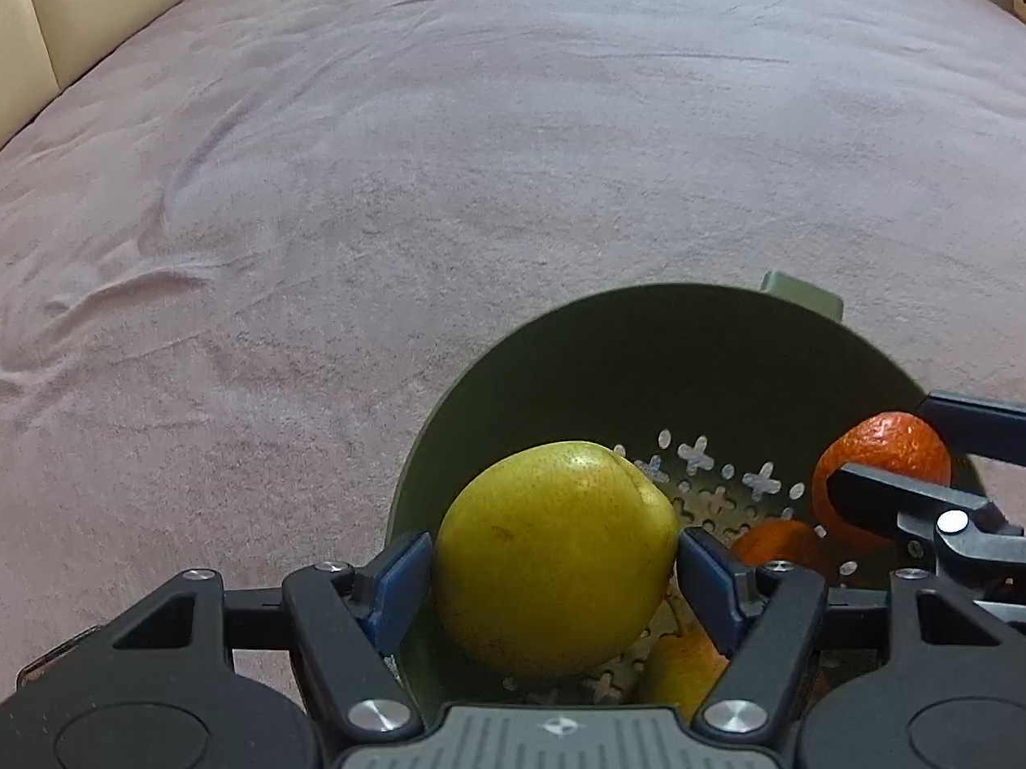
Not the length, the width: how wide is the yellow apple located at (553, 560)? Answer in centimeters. around 5.6 centimeters
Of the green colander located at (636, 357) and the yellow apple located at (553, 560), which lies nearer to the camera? the yellow apple
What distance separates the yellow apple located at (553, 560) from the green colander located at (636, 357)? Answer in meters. around 0.117 meters
